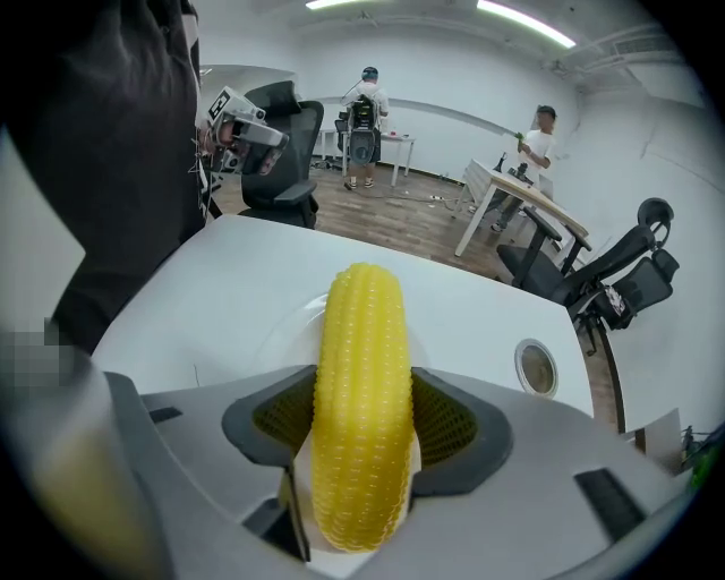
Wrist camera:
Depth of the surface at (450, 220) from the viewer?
1.977 m.

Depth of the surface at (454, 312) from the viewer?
0.158 m.

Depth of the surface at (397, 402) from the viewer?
0.063 m.

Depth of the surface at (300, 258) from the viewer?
0.192 m.

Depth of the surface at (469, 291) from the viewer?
0.181 m.

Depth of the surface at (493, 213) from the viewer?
2.322 m.

